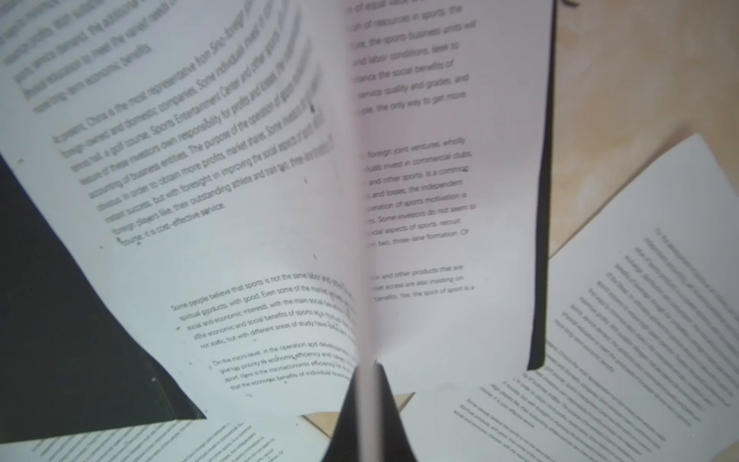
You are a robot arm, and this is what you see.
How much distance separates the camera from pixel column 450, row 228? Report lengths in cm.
14.1 cm.
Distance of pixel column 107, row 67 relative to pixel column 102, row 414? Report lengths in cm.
21.3 cm.
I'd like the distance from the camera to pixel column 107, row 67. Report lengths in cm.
11.2 cm.
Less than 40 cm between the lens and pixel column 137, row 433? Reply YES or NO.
YES.
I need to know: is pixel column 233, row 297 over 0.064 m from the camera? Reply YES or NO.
YES.
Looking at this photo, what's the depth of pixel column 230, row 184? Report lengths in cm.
12.7 cm.
